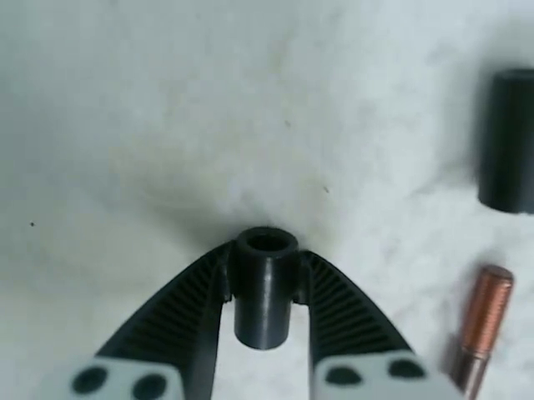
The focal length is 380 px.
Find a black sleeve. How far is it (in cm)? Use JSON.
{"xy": [264, 291], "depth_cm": 11.1}
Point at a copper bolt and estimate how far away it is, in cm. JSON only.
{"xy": [481, 329], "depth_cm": 12.0}
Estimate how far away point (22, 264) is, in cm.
12.0
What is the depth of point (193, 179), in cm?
10.7
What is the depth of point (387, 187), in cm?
10.8
